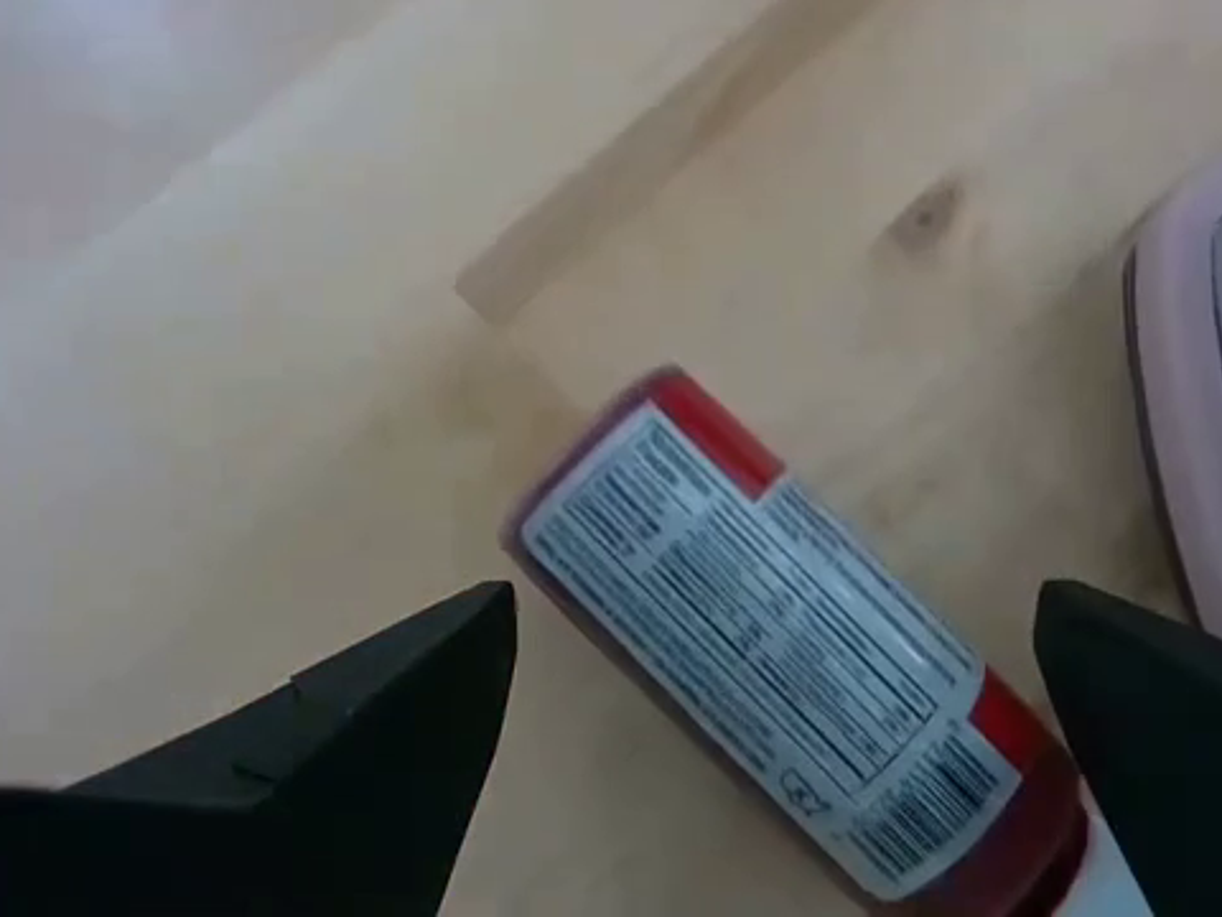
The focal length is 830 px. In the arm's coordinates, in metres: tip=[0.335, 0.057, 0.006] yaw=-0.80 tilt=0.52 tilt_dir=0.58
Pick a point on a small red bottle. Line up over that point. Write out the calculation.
Small red bottle: at (793, 668)
Spot straight below the gripper: (783, 610)
Gap right in the picture ~ -0.001 m
Gap up in the picture ~ -0.006 m
Picture right, in the arm's axes = (cos(yaw), sin(yaw)) = (cos(-0.80), sin(-0.80)) = (0.697, -0.717)
Picture up, in the arm's axes = (-sin(yaw), cos(yaw)) = (0.717, 0.697)
Move = gap right * picture right + gap up * picture up = -0.001 * (0.697, -0.717) + (-0.006) * (0.717, 0.697) = (-0.005, -0.003) m
Target = tip + move = (0.335, 0.057) + (-0.005, -0.003) = (0.330, 0.054) m
Length of the move = sqrt((-0.005)**2 + (-0.003)**2) = 0.006 m
Lined up before moving (within 0.02 m)? 0.006 < 0.02, so yes
